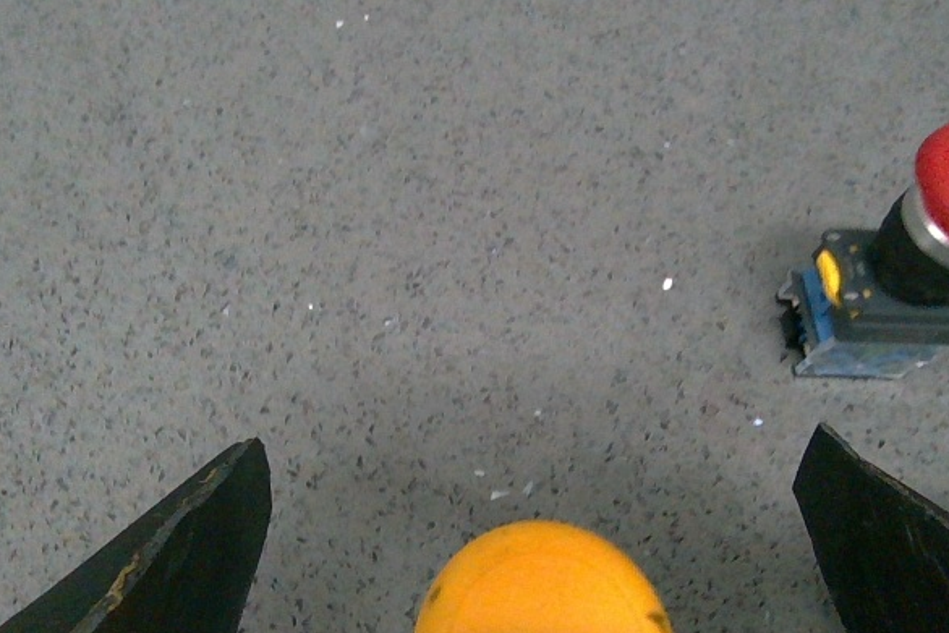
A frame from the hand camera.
The red-capped button located at <948, 164> to the left of the fingertips? Yes or no?
No
in the picture, is the red-capped button located at <948, 164> down or up relative to the yellow button located at <538, 612>?
Up
Quick one: in the image, is the red-capped button located at <948, 164> right of the yellow button located at <538, 612> or left of it?
Right
camera-relative depth of the yellow button located at <538, 612> versus the red-capped button located at <948, 164>: closer or farther?
Closer
